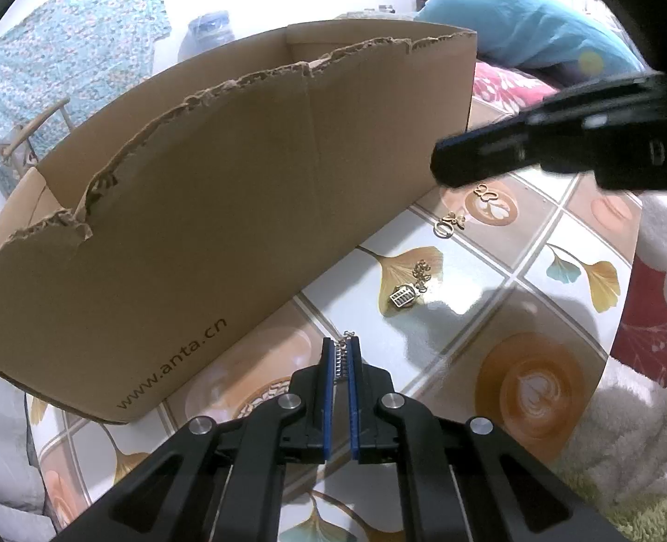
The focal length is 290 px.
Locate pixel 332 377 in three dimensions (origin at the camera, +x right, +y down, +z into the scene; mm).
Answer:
(-1, 37, 95)

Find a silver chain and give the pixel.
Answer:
(341, 360)

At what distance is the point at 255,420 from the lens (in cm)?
7.0

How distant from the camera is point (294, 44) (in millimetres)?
235

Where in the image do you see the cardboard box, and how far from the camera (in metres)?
(227, 203), 0.090 metres

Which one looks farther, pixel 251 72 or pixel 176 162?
pixel 251 72

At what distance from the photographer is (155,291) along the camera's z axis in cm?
8.8

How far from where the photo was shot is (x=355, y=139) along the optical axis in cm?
11.2

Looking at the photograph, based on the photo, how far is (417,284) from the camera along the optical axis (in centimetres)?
14.8

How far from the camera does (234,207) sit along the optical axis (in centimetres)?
9.2

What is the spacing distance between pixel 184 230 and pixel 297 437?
0.072m

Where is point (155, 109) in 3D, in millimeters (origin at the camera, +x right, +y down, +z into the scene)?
(-171, -154, 202)

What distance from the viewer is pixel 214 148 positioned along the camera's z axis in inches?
2.89

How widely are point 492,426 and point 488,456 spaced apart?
0.012m

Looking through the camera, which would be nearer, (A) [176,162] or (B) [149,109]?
(A) [176,162]

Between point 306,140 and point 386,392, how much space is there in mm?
91

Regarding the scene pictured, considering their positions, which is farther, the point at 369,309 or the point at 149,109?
the point at 149,109

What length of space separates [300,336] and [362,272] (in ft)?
0.162

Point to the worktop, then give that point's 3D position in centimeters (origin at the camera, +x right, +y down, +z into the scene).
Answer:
[469,352], at (6.5, 3.9, 12.1)

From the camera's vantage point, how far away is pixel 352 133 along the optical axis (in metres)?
0.108
